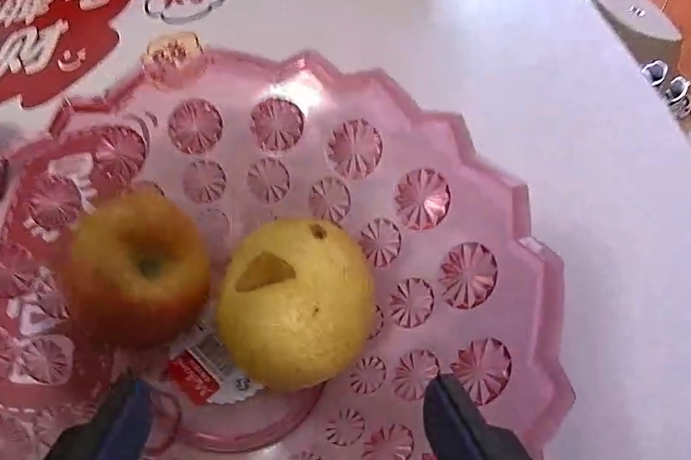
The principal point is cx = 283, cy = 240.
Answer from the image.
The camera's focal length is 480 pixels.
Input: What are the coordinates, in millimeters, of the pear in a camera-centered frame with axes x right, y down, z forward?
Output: 4, 22, 173
